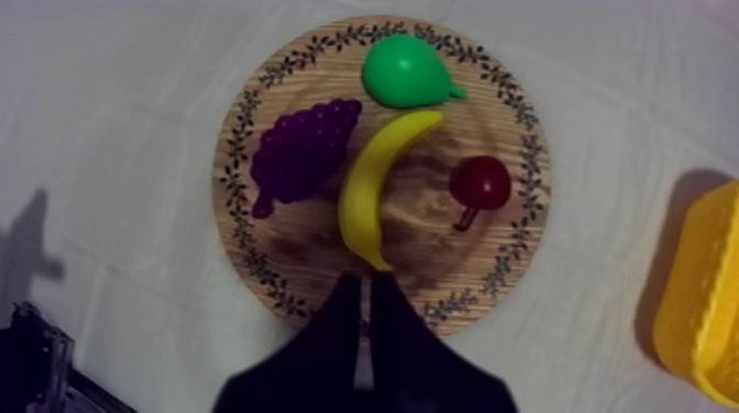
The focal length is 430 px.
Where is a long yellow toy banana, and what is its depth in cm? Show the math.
Pixel: (404, 131)
Edges: (358, 255), (405, 115)
Span in pixels = √((405 - 358)² + (255 - 115)²) = 148 px
Actual span ≈ 12.3 cm
Depth = focal length × actual span / span in pixels = 430 × 12.3 / 148 = 35.7 cm
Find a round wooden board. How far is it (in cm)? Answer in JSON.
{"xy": [460, 268], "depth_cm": 36.5}
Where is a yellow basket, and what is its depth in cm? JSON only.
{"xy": [696, 323], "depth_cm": 27.0}
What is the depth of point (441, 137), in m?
0.379
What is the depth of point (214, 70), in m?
0.391
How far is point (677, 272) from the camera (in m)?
0.341
